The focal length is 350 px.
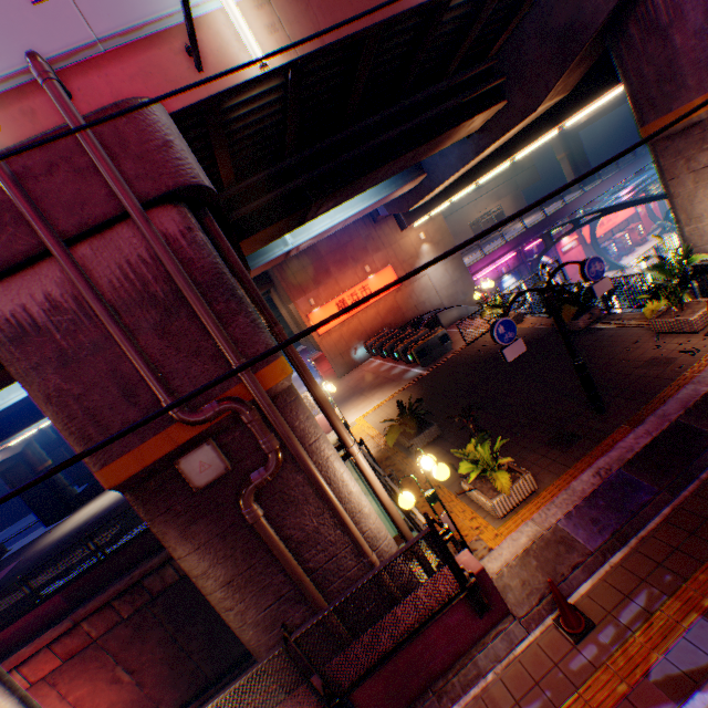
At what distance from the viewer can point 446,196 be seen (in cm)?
1827

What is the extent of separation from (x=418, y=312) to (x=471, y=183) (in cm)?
1009

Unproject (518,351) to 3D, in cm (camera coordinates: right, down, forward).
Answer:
(340, -6, 732)

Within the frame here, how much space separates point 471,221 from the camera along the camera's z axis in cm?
5359

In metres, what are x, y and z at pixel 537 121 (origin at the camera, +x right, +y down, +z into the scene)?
(6.28, -7.99, 12.14)

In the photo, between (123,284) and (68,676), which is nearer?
(123,284)

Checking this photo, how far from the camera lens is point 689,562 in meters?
4.86

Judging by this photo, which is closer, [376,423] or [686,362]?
[686,362]

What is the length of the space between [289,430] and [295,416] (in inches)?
15.3

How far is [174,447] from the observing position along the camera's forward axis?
538cm

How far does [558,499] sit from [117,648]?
17.3m

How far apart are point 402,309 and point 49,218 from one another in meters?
21.3

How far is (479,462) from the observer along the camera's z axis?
24.2 ft

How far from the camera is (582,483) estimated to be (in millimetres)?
6566

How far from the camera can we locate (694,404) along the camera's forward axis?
6.85 metres

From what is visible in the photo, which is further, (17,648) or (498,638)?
(17,648)

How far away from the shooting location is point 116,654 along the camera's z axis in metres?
13.8

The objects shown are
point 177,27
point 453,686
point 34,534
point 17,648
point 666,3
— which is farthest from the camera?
point 34,534

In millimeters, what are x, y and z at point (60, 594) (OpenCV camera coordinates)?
(-11026, 9032, 13289)

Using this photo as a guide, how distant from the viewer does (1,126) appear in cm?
518

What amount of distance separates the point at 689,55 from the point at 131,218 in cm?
1174

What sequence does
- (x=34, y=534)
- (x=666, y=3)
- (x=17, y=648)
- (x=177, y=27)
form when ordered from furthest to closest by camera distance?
(x=34, y=534) > (x=17, y=648) > (x=666, y=3) > (x=177, y=27)

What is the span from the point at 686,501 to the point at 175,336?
8324 mm
